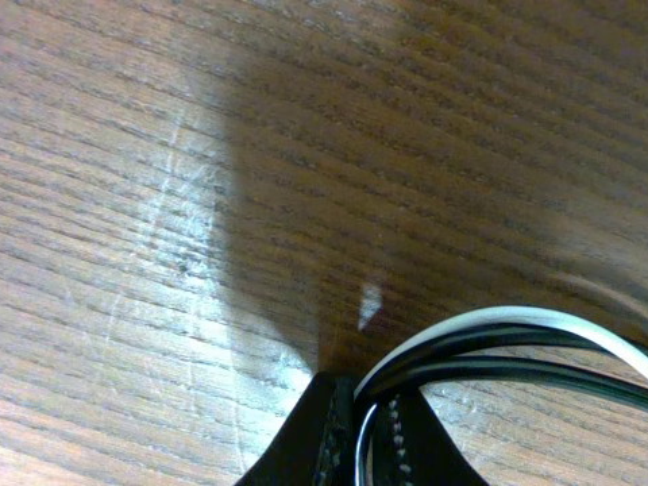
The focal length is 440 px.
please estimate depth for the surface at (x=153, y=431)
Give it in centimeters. 10.8 centimetres
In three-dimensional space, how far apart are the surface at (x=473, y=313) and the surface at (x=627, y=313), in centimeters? 3.1 centimetres
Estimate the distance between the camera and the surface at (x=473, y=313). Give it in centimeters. 8.7 centimetres
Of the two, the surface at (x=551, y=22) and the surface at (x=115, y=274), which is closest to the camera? the surface at (x=551, y=22)
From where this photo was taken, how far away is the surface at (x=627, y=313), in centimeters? 8.3 centimetres
